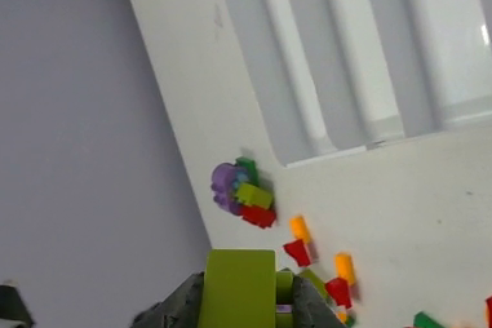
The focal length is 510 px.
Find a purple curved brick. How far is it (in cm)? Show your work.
Pixel: (227, 174)
Edges: (223, 208), (232, 165)
Apparent size = √((232 − 223)² + (208 − 165)²) = 44 px
True size ≈ 5.4 cm
Depth = focal length × true size ÷ apparent size = 510 × 5.4 ÷ 44 = 62.6 cm
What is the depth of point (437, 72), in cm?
35.3
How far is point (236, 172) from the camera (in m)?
0.614
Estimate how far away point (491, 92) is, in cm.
32.3
